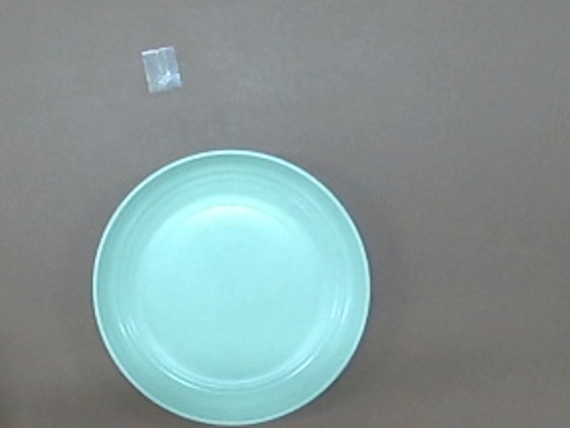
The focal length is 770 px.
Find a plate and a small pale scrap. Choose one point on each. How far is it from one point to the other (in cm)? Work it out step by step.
Plate: at (232, 278), depth: about 56.7 cm
Small pale scrap: at (157, 60), depth: about 56.1 cm
Offset across the image: about 16.9 cm
Depth offset = 56.7 - 56.1 = 0.6 cm
Distance = sqrt(offset across the image^2 + depth offset^2) = sqrt(16.9^2 + 0.6^2) = 16.9 cm
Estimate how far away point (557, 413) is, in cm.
57.1
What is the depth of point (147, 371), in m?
0.566
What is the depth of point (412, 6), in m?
0.548
